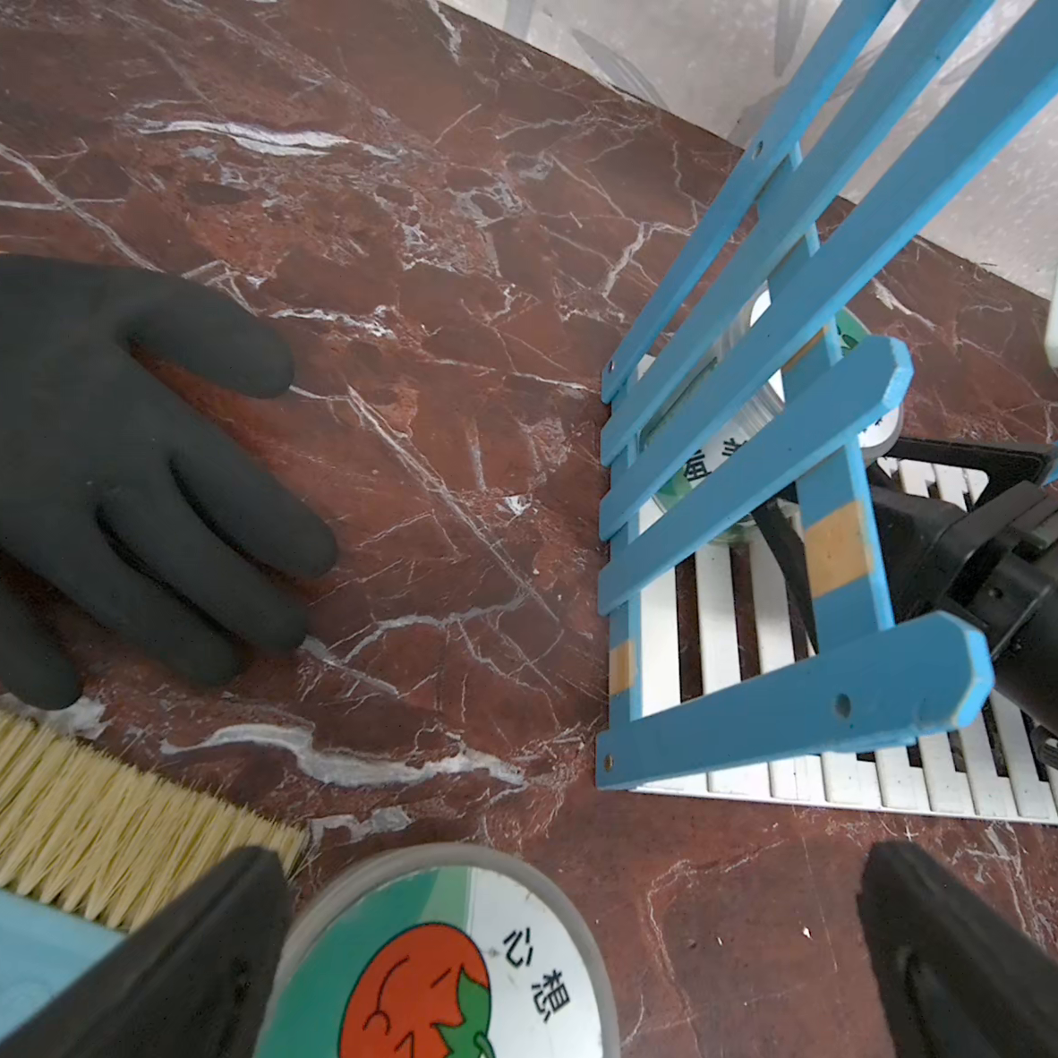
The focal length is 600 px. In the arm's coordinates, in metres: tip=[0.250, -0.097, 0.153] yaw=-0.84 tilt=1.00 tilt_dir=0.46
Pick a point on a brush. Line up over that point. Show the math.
Brush: pixel (17, 807)
Spot straight below the gripper: (476, 872)
Offset right in the image ≈ -0.118 m
Offset up in the image ≈ 0.016 m
Image right, in the arm's axes = (cos(yaw), sin(yaw)) = (cos(-0.84), sin(-0.84)) = (0.667, -0.745)
Image up, in the arm's axes = (-sin(yaw), cos(yaw)) = (0.745, 0.667)
Move = offset right × image right + offset up × image up = -0.118 × (0.667, -0.745) + 0.016 × (0.745, 0.667) = (-0.067, 0.099) m
New position = tip + move = (0.250, -0.097) + (-0.067, 0.099) = (0.183, 0.002) m
Distance to move = √((-0.067)² + 0.099²) = 0.120 m
Lined up before moving (within 0.02 m)? 0.120 ≥ 0.02, so no
